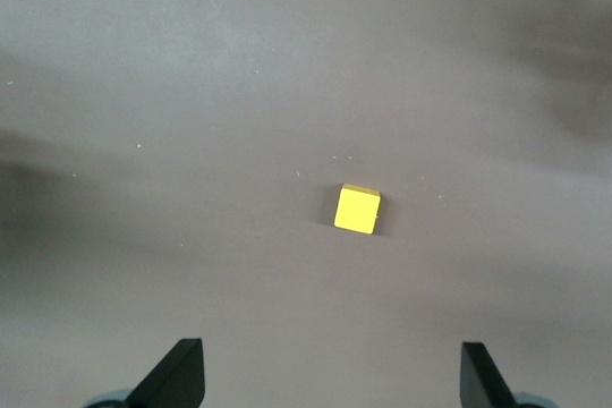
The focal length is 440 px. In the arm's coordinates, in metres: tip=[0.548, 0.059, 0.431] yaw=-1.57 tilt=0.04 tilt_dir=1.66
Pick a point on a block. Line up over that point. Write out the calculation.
Block: at (357, 209)
Spot straight below the gripper: (366, 202)
Gap right in the image: about -0.011 m
Gap up in the image: about -0.009 m
Image right, in the arm's axes = (cos(yaw), sin(yaw)) = (cos(-1.57), sin(-1.57)) = (0.001, -1.000)
Image up, in the arm's axes = (-sin(yaw), cos(yaw)) = (1.000, 0.001)
Move = gap right * image right + gap up * image up = -0.011 * (0.001, -1.000) + (-0.009) * (1.000, 0.001) = (-0.009, 0.011) m
Target = tip + move = (0.548, 0.059) + (-0.009, 0.011) = (0.539, 0.070) m
Distance to move = sqrt((-0.009)^2 + 0.011^2) = 0.014 m
Lined up already (within 0.02 m)? 0.014 < 0.02, so yes
